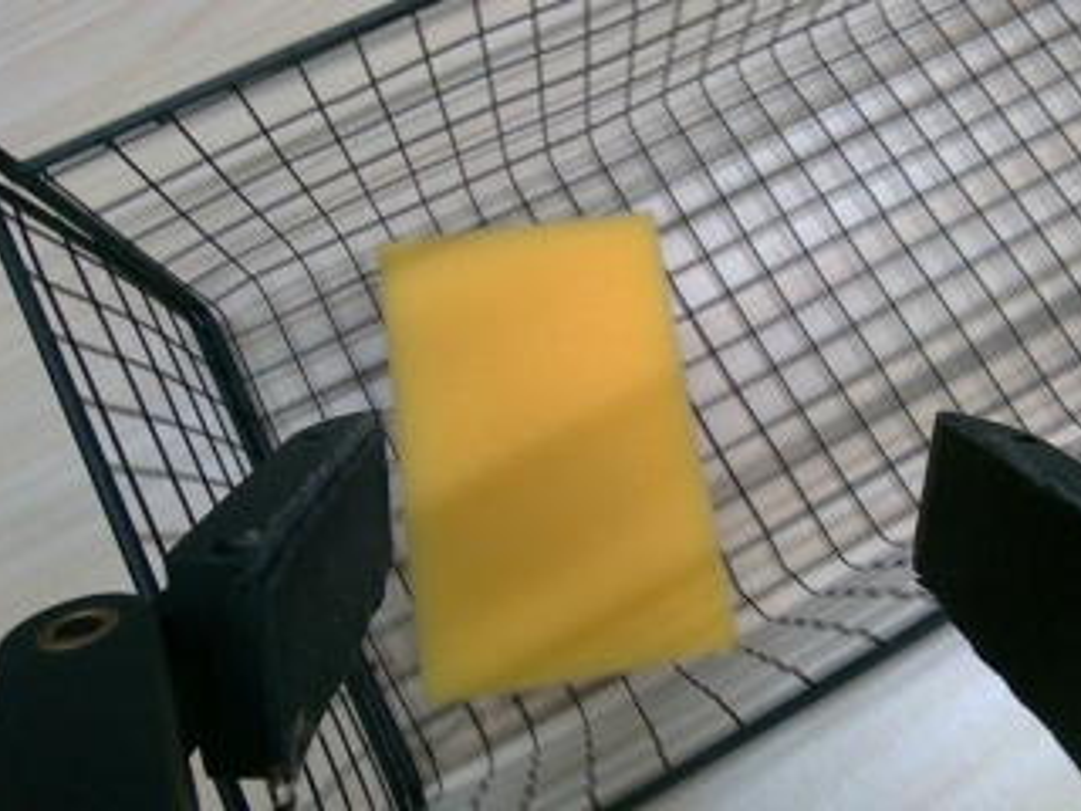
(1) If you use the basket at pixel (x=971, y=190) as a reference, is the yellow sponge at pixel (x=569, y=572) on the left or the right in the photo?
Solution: Left
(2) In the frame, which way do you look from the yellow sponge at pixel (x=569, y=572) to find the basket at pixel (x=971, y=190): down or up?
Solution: Up
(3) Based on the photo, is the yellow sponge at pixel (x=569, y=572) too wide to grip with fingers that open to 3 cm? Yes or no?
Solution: Yes
